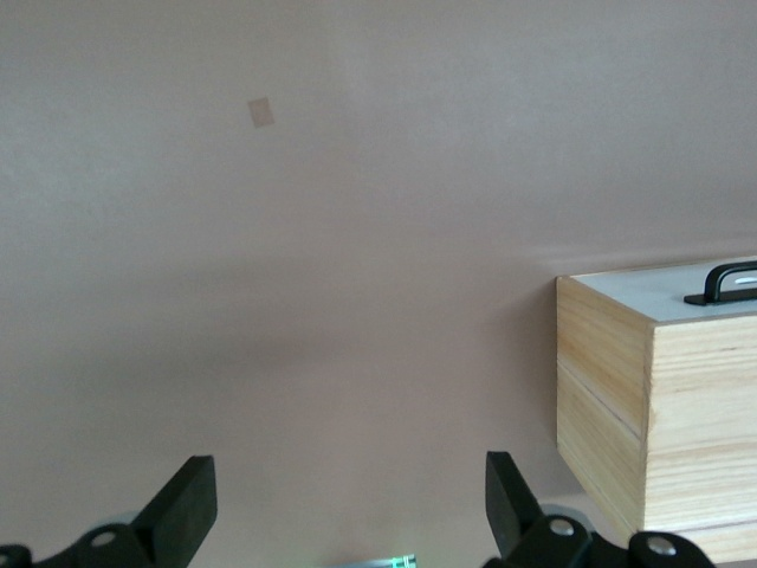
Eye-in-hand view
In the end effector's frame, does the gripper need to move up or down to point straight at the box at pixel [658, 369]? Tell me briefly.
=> Move down.
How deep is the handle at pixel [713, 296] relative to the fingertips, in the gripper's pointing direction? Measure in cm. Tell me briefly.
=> Roughly 27.1 centimeters.
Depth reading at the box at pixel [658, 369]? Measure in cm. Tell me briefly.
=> Estimated at 39.9 centimeters.
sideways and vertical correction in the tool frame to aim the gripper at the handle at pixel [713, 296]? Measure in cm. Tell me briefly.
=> Move 32.5 centimeters to the right and 3.2 centimeters up.
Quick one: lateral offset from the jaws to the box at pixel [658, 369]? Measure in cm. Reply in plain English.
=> 25.2 centimeters to the right to line up with the box at pixel [658, 369].
